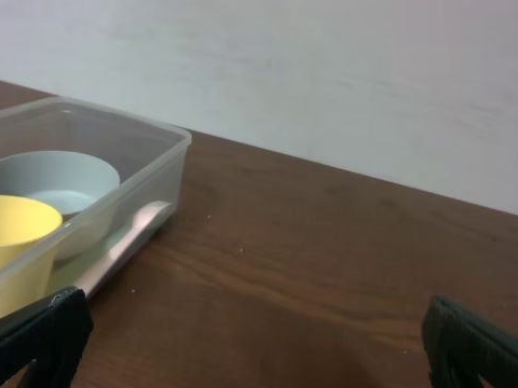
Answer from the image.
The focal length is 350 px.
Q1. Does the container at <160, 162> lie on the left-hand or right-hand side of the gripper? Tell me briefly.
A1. Left, judging by the image.

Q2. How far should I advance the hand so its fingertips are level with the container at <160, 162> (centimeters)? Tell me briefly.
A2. Approx. 21.5 centimeters.

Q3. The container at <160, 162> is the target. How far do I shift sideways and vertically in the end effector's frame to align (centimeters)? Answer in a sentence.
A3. You'd move 8.1 centimeters to the left and 3.1 centimeters down.

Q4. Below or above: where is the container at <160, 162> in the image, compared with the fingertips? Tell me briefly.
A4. The container at <160, 162> appears above the fingertips in the image.

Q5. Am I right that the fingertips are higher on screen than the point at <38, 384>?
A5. Yes.

